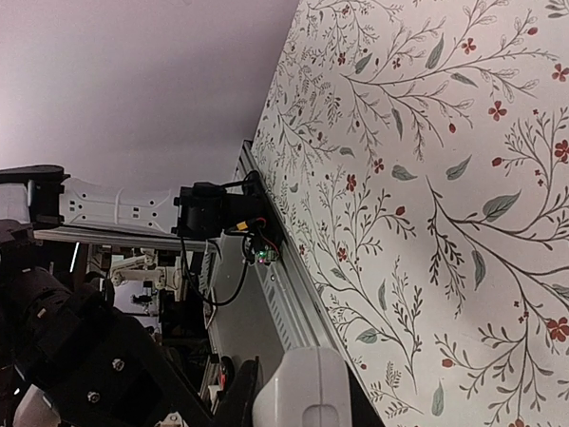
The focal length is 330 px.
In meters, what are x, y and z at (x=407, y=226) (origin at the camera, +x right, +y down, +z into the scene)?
(0.103, 0.011, 0.260)

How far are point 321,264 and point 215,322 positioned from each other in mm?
574

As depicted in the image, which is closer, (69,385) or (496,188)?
(69,385)

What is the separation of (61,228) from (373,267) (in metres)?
0.73

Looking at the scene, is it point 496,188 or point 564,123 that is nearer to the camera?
point 564,123

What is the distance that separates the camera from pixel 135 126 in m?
0.62

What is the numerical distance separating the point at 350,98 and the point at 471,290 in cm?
24.6

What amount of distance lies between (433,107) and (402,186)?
74 mm

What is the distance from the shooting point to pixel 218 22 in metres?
0.54

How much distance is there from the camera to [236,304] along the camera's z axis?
2.212 feet

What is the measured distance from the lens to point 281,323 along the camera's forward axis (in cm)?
46.2

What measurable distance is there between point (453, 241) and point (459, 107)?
3.98 inches

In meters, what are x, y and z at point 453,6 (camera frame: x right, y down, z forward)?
(0.143, -0.176, 0.210)

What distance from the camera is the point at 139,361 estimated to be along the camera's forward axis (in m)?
0.14

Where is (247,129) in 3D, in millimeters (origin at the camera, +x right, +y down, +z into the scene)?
(-82, -185, 700)

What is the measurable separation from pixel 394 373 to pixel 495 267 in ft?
0.44

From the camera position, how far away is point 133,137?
2.076ft

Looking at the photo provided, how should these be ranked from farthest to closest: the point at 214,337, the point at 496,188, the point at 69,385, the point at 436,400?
the point at 214,337, the point at 436,400, the point at 496,188, the point at 69,385

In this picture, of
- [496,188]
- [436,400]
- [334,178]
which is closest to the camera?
[496,188]

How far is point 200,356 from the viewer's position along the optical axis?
9.878ft

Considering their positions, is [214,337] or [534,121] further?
[214,337]

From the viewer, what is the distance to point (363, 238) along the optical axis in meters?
0.31

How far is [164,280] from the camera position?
1.36 metres
